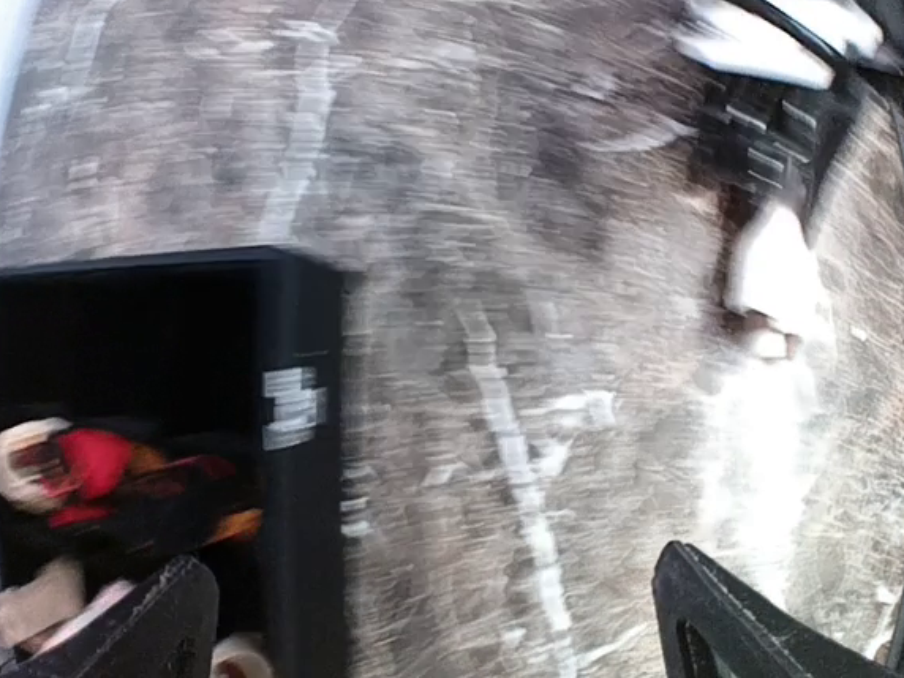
[request] How distant is the black box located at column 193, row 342 from the gripper fingertips?
[reply] Roughly 21.6 cm
